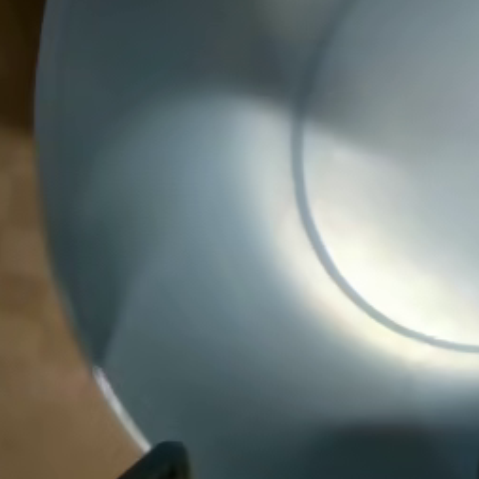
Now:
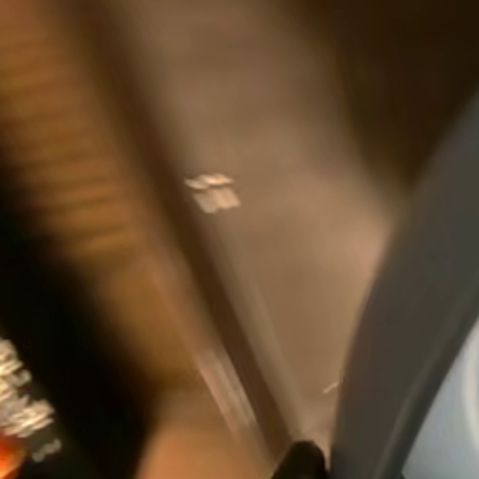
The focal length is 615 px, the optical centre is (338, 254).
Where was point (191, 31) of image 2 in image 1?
out of view
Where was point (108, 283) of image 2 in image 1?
out of view
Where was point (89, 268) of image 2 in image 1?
out of view
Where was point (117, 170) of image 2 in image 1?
out of view
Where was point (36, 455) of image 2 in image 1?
out of view
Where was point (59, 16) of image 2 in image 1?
out of view
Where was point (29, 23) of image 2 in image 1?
out of view
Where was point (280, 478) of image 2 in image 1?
on the gripper
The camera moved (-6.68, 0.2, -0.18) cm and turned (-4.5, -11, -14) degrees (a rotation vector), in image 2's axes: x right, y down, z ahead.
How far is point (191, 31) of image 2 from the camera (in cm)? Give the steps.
Same point in image 1: out of view, so can't triangulate
Depth by eye ≈ 15.4 cm
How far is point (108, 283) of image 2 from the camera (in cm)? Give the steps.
Same point in image 1: out of view, so can't triangulate
Depth by eye ≈ 20.0 cm
